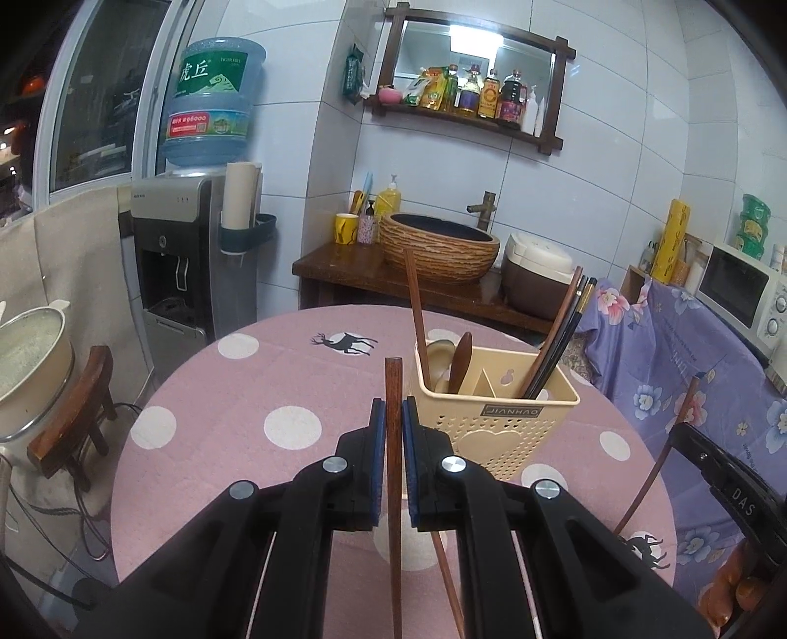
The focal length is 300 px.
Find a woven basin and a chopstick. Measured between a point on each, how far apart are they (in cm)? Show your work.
Woven basin: pixel (452, 253), depth ~ 77.4 cm
Chopstick: pixel (561, 316), depth ~ 26.2 cm
Difference in the image plane ~ 18.8 cm
Depth difference = 77.4 - 26.2 = 51.2 cm
Straight-line distance = sqrt(difference in the image plane**2 + depth difference**2) = sqrt(18.8**2 + 51.2**2) = 54.5 cm
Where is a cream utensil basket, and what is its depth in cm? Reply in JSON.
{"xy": [493, 429], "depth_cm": 22.1}
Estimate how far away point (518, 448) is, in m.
0.240
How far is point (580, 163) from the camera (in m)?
0.906
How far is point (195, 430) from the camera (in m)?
0.287
